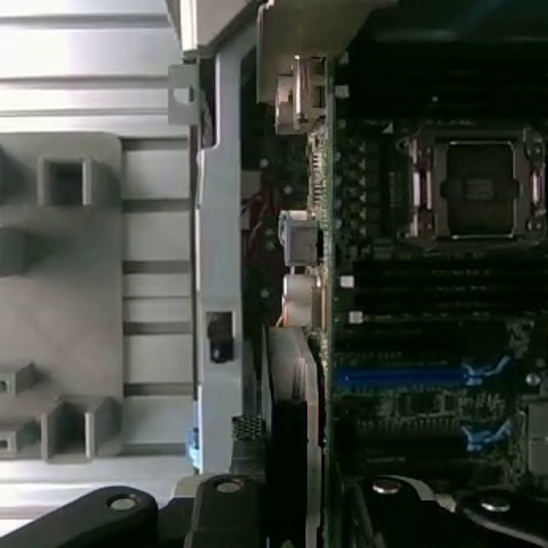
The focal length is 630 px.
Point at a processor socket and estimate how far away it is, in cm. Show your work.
Position in the image: (475, 178)
Endpoints: (410, 188), (543, 184)
Size in the image = √((543 − 410)² + (188 − 184)²) = 133 px
Actual size ≈ 8.5 cm
Distance from the camera = focal length × actual size / size in the image = 630 × 8.5 / 133 = 40.3 cm
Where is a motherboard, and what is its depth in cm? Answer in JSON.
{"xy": [502, 192], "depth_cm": 39.0}
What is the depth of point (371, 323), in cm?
38.7
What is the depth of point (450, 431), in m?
0.39
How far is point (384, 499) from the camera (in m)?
0.10
